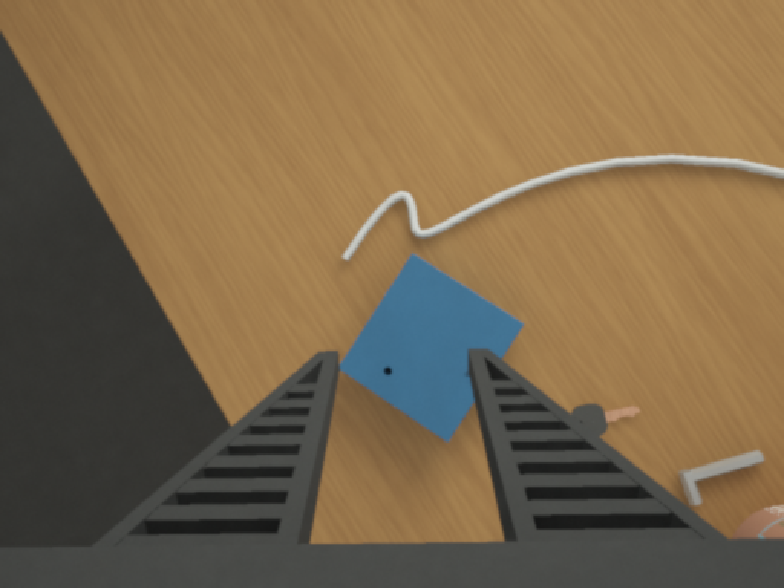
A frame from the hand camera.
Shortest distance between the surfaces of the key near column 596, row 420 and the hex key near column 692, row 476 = 4.7 cm
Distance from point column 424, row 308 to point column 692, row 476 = 21.5 cm
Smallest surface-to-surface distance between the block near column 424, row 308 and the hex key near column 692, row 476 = 14.4 cm
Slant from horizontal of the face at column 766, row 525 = 85 deg
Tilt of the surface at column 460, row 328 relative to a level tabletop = 0 deg
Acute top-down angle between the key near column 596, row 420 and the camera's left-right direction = 13 deg
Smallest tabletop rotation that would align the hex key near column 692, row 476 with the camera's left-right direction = 17 deg
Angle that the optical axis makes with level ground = 83 deg
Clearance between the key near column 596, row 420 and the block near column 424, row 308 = 6.3 cm
